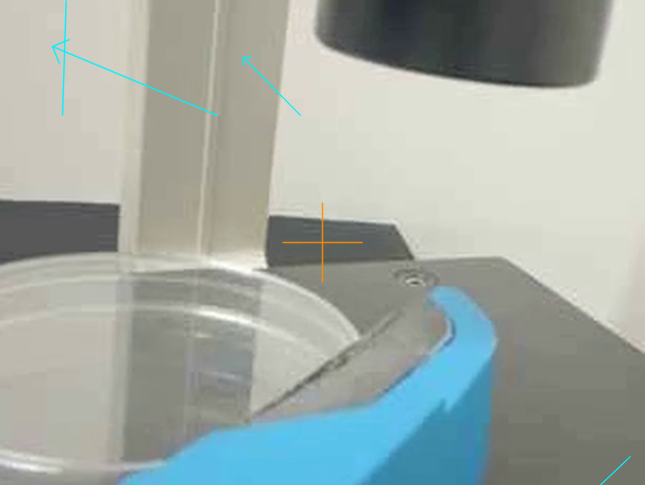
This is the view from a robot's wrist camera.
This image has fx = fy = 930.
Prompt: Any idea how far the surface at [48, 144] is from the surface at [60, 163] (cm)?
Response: Straight-line distance, the surface at [48, 144] to the surface at [60, 163]: 1.5 centimeters.

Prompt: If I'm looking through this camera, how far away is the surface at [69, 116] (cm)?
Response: Along the camera's viewing axis, the surface at [69, 116] is 64.3 centimeters out.

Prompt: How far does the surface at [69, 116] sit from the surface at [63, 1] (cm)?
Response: Going straight from the surface at [63, 1] to the surface at [69, 116] covers 7.7 centimeters.

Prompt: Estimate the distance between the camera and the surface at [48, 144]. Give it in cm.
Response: Relative to the camera, the surface at [48, 144] sits at a depth of 65.2 centimeters.

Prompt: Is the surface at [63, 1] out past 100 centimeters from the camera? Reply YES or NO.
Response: NO.

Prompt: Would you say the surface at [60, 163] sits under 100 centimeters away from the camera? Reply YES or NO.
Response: YES.

